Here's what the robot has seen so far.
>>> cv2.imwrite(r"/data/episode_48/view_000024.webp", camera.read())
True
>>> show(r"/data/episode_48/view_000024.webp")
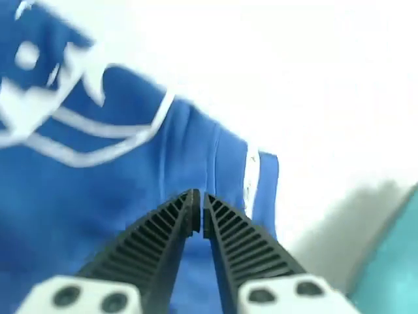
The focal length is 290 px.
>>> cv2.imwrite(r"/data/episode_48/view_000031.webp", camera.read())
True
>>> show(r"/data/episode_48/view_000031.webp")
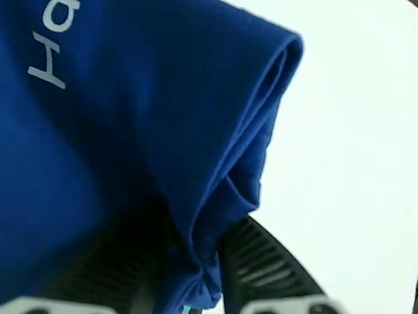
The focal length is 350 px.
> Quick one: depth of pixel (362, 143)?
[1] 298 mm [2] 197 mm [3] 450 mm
1
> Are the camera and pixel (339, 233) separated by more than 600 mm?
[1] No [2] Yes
1
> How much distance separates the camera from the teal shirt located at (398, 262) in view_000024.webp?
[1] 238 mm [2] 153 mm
2
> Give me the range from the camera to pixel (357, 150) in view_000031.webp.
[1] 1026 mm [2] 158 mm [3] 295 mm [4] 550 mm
3
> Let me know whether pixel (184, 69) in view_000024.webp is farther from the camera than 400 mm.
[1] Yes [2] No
2
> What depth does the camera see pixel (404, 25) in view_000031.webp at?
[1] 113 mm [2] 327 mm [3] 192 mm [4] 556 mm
2
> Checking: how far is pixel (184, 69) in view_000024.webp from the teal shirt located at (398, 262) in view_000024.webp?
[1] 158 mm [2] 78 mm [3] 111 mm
1
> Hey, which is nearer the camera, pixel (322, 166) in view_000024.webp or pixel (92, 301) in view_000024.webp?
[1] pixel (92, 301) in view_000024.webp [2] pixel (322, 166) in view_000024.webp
1
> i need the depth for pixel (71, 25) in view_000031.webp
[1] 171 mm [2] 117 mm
2
